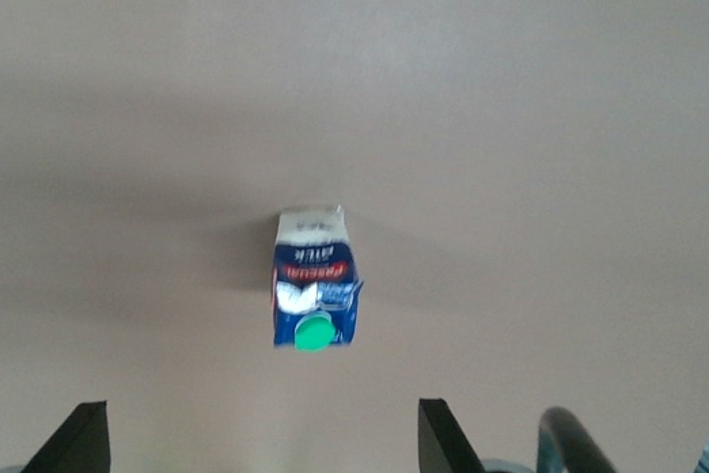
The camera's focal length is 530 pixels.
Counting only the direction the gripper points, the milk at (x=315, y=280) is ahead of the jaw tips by 10.9 in.
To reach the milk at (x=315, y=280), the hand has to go right.
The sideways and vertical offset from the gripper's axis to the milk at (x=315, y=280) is 1.1 in to the right and 1.0 in down.
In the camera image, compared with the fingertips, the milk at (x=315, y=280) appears higher.
